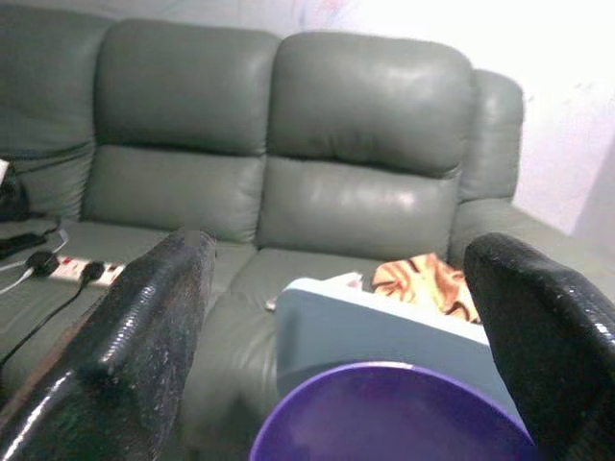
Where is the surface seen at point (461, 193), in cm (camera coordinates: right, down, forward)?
(41.6, -8.6, 104.3)

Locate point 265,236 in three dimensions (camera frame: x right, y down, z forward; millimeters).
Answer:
(-108, 30, 1041)

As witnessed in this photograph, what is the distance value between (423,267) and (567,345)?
34.73 inches

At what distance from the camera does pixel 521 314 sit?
0.076 metres

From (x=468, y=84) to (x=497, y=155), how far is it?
202mm

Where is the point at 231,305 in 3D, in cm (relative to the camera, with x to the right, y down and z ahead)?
(-15.0, 16.0, 77.8)

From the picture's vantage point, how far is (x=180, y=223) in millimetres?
1040

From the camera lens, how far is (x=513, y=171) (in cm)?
105.5

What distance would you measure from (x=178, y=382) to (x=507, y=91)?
1.217m

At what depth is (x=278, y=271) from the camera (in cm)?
90.6

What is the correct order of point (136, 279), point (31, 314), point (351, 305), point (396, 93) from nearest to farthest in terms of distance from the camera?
1. point (136, 279)
2. point (351, 305)
3. point (31, 314)
4. point (396, 93)

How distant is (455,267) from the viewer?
0.959m

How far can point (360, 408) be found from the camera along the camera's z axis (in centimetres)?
45.4

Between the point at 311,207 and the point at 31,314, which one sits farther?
the point at 311,207

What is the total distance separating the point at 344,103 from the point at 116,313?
0.983 m

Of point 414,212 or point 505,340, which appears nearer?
point 505,340

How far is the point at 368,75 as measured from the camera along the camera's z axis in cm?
97.9

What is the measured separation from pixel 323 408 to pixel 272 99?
81.7cm

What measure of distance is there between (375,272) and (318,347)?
0.417 meters

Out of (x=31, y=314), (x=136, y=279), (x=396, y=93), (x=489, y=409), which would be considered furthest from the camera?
(x=396, y=93)

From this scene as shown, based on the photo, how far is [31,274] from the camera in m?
0.803

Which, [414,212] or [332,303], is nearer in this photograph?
[332,303]

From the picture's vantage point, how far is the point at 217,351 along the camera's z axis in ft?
2.163
